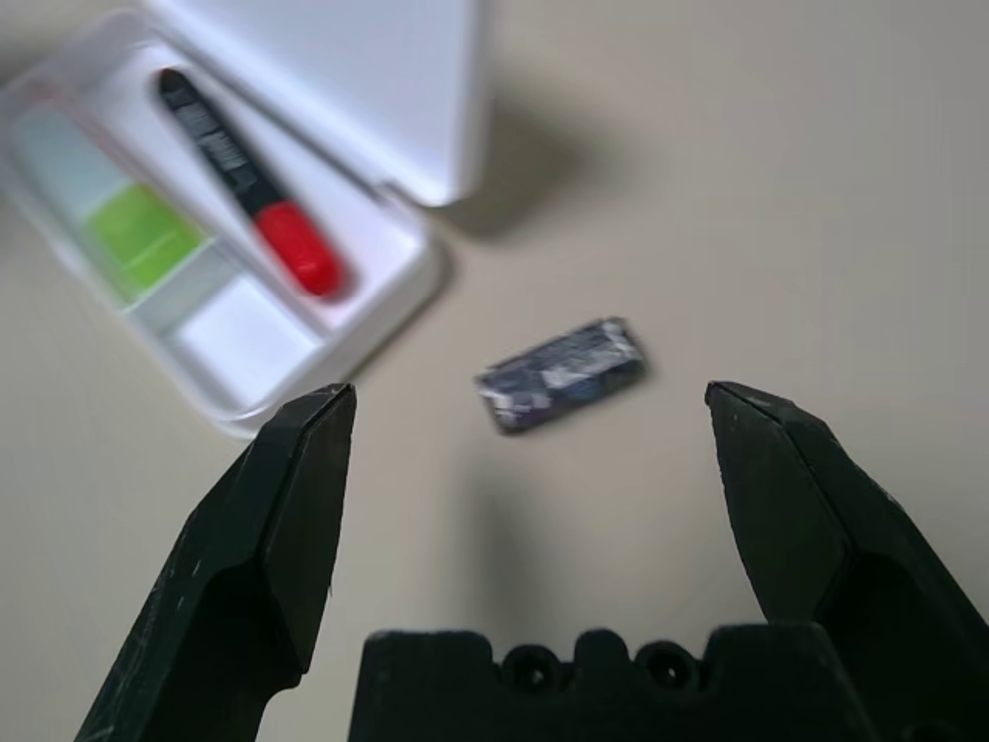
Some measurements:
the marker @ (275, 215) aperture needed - 0.013 m
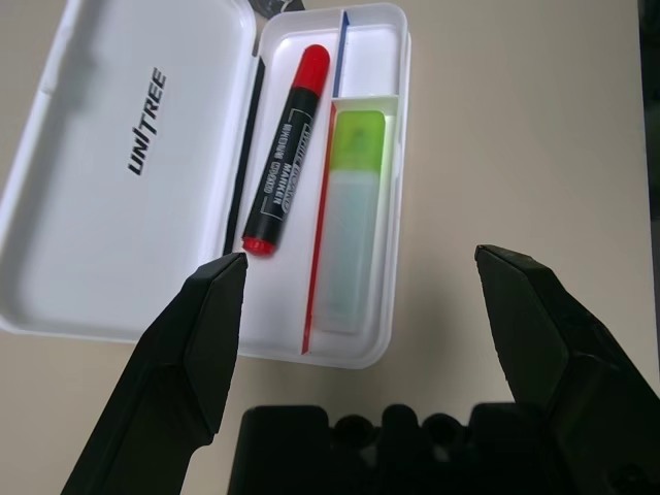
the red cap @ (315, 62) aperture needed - 0.016 m
